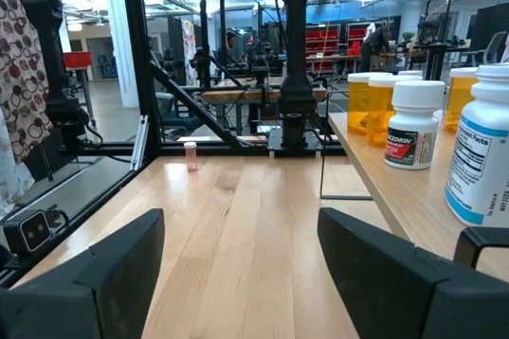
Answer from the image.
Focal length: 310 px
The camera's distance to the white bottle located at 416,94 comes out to 22.8 cm.
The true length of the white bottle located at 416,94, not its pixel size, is 6.8 cm.
